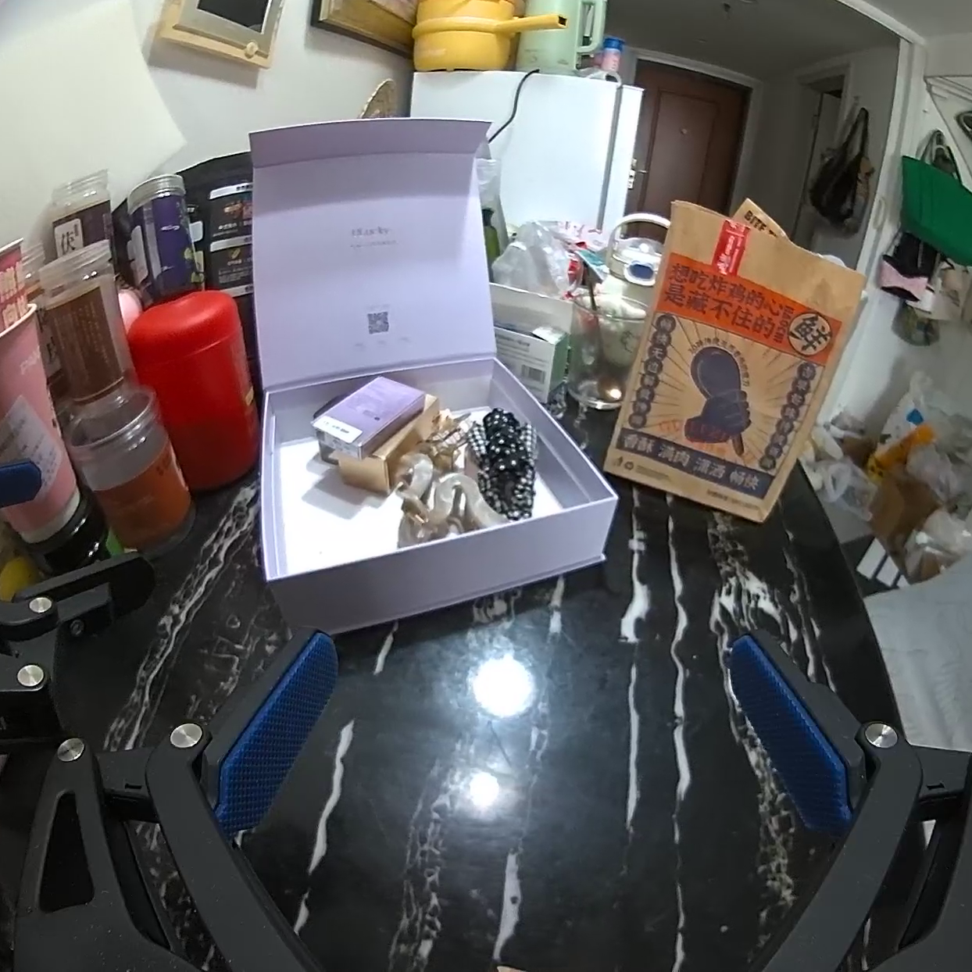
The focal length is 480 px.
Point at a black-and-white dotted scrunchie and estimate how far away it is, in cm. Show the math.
Location: (502, 444)
Endpoints: (477, 464), (534, 464)
Size in pixels = 534 - 477 = 57 px
Physical size ≈ 4.3 cm
Depth = focal length · physical size / size in pixels = 480 · 4.3 / 57 = 36.2 cm
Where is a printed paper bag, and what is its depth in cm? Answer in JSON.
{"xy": [745, 335], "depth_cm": 31.6}
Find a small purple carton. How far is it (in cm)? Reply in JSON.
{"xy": [355, 423], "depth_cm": 34.1}
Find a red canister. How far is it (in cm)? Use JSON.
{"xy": [185, 342], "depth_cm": 27.1}
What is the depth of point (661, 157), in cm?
297.7
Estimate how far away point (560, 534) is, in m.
0.305
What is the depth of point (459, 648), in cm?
27.7
